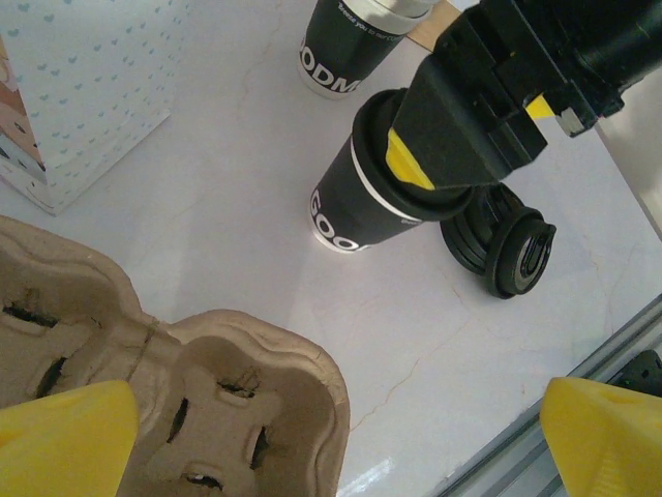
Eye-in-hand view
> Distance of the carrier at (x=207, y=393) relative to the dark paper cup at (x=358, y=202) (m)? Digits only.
0.140
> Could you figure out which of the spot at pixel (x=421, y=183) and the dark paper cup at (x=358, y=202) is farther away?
dark paper cup at (x=358, y=202)
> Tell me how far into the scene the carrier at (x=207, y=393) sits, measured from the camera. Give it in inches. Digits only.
8.6
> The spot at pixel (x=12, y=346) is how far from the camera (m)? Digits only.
0.188
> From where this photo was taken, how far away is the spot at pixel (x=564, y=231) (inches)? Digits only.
19.3
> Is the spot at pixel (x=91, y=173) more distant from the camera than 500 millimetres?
no
